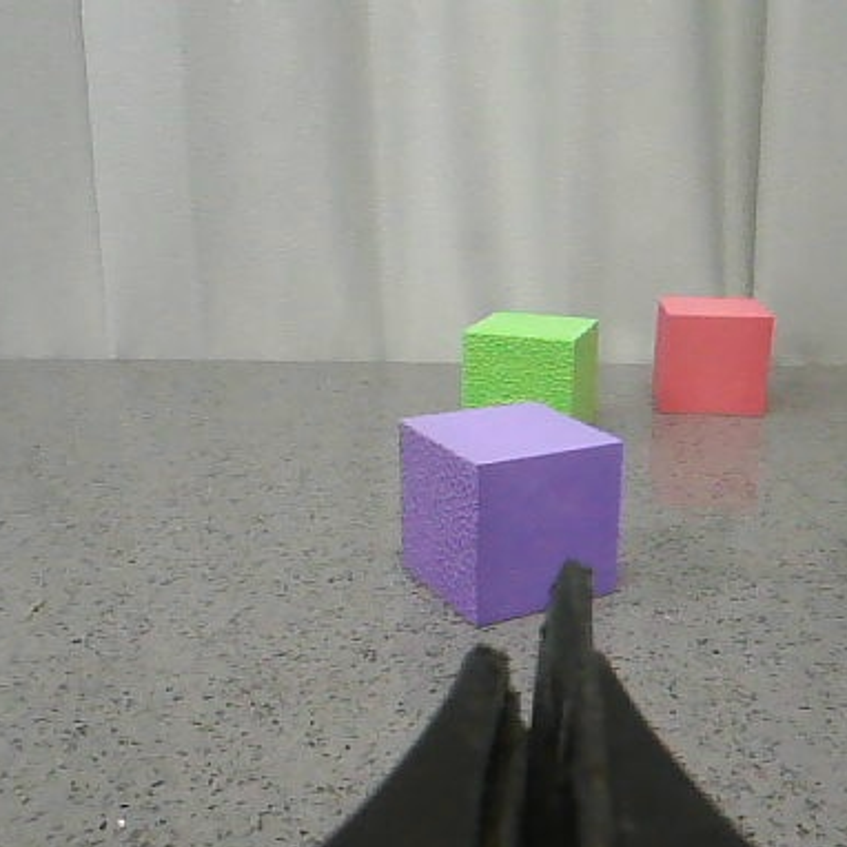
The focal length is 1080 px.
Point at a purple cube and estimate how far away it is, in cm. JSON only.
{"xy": [513, 488], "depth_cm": 36.2}
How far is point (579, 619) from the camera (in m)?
0.119
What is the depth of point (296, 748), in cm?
30.0
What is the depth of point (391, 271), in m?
0.739
